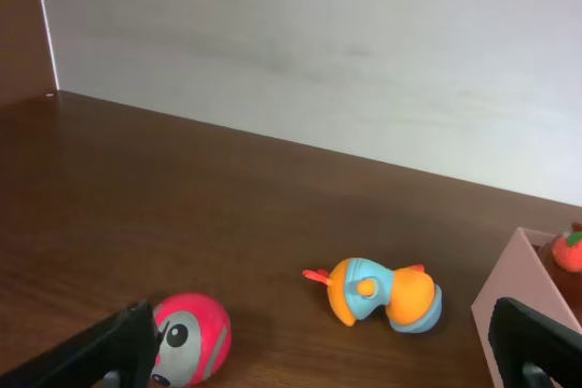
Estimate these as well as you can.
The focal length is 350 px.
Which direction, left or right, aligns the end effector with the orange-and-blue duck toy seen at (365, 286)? Right.
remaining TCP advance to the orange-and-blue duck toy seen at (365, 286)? 5.9 in.
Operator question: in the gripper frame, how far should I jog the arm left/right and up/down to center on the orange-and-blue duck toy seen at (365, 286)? 1.2 in to the right, then 4.6 in down.
